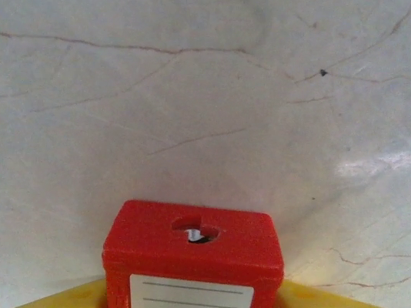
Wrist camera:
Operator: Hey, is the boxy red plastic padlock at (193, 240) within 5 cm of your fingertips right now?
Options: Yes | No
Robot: Yes
